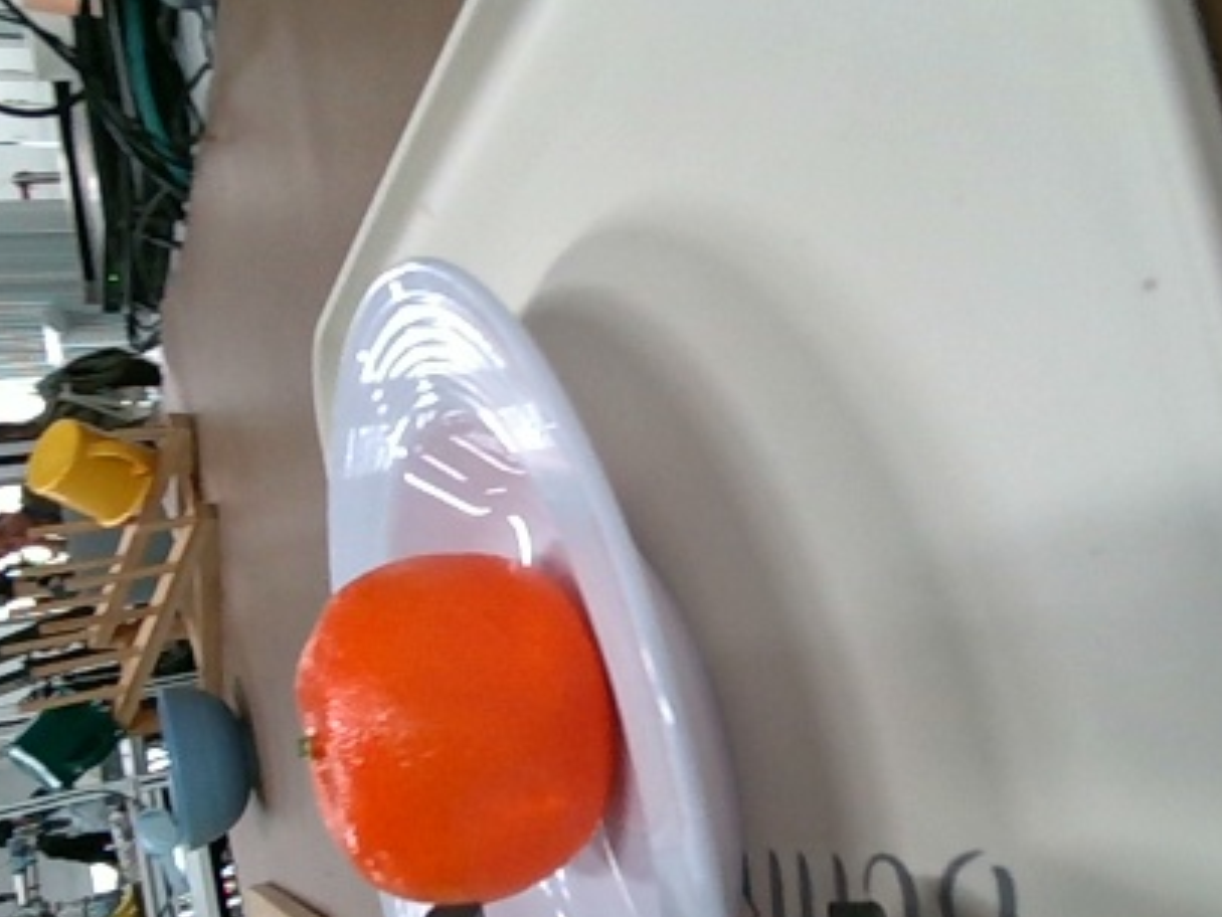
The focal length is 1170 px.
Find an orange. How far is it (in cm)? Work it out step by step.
Position in the image: (454, 692)
Edges: (425, 555), (494, 898)
Span in the image = √((494 − 425)² + (898 − 555)²) = 350 px
Physical span ≈ 7.2 cm
Distance from the camera = focal length × physical span ÷ span in the image = 1170 × 7.2 ÷ 350 = 24.1 cm
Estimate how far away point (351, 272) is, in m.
0.37
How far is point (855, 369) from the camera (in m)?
0.17
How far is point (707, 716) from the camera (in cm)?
21.3
